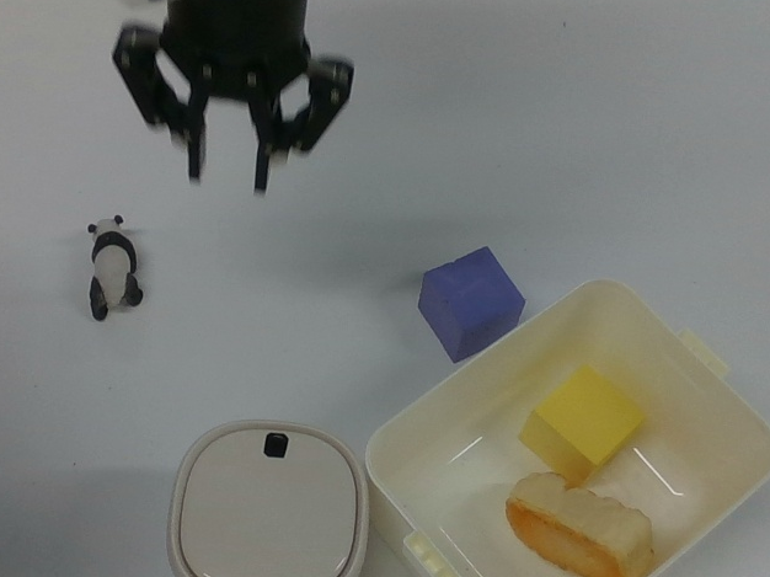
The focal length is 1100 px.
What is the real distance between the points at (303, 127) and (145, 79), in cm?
9.5
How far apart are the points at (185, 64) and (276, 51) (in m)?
0.064
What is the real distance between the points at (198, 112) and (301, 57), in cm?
7.2
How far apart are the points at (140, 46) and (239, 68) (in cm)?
5.8
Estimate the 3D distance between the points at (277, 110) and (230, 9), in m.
0.116
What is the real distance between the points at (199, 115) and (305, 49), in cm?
7.3
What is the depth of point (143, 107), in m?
0.649
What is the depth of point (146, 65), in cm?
62.6
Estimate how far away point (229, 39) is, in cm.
56.7
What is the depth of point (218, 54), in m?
0.576
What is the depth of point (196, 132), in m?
0.661
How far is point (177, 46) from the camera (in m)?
0.609
